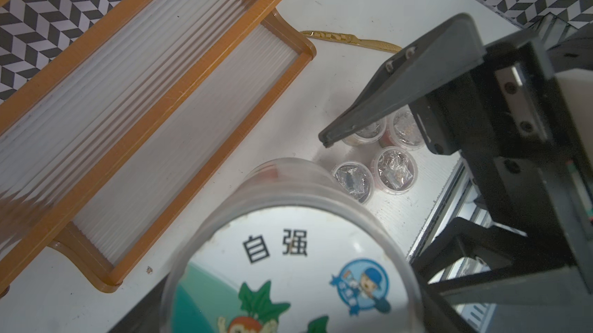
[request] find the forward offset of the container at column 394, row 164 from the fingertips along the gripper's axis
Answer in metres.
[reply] Approximately 0.244 metres.
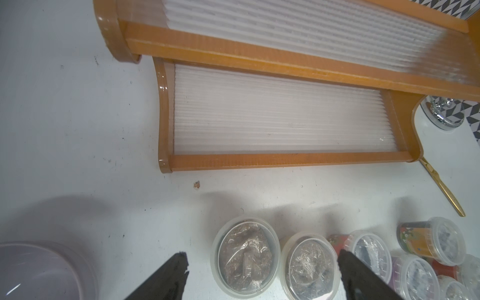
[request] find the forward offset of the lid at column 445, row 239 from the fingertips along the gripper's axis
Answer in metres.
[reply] Approximately 0.130 metres.
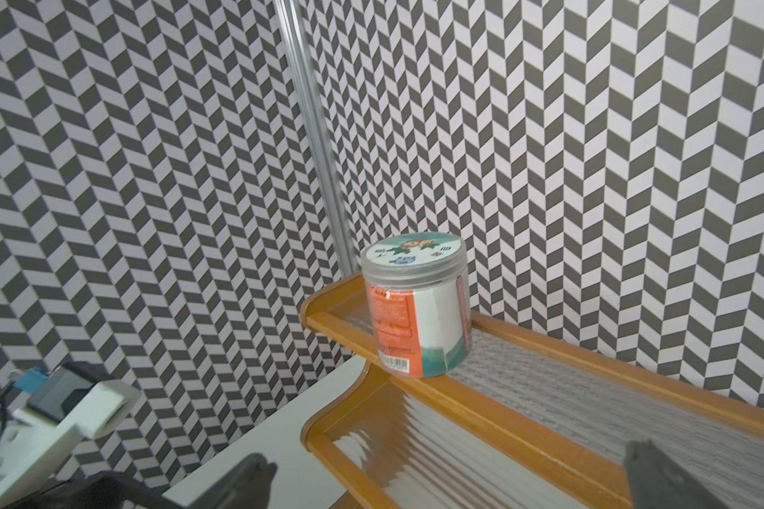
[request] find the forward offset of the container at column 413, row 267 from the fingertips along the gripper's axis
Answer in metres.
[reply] Approximately 0.159 metres.
